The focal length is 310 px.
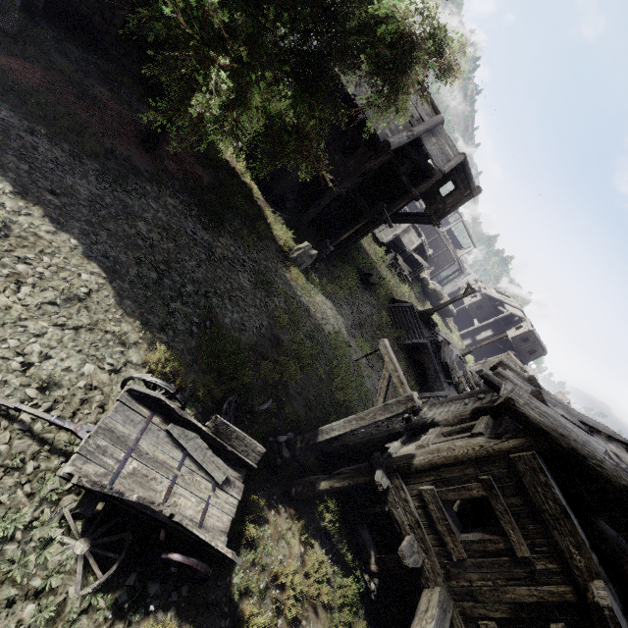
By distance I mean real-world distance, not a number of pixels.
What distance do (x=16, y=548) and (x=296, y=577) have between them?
5.36m

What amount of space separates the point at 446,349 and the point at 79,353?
24738 mm

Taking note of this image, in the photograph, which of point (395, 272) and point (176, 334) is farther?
point (395, 272)

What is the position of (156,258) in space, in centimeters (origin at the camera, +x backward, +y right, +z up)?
(-872, -437, 154)

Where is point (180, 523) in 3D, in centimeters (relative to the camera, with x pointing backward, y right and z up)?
(-452, -193, -301)

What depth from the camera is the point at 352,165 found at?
1609 cm

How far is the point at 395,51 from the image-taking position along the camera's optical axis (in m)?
6.22

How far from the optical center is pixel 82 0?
11148 millimetres

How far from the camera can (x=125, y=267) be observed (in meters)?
7.76

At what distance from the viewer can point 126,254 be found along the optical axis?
7992mm

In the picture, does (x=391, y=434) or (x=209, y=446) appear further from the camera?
(x=391, y=434)

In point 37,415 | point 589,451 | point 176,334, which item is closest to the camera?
point 37,415

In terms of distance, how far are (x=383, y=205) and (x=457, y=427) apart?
38.5ft

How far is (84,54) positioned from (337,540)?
60.4ft

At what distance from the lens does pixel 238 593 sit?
5984 millimetres

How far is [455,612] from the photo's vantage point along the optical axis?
242 inches

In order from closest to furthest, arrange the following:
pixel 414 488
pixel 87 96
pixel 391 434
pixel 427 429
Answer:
pixel 414 488, pixel 427 429, pixel 391 434, pixel 87 96

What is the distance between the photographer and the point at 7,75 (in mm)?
7758

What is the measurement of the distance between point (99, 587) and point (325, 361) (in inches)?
396

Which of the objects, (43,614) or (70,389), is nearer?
(43,614)

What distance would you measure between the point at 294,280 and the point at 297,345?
14.6 feet

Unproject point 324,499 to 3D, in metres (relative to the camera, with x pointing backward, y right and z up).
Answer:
(-9.12, 0.30, -5.40)

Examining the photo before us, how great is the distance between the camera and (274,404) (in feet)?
30.4
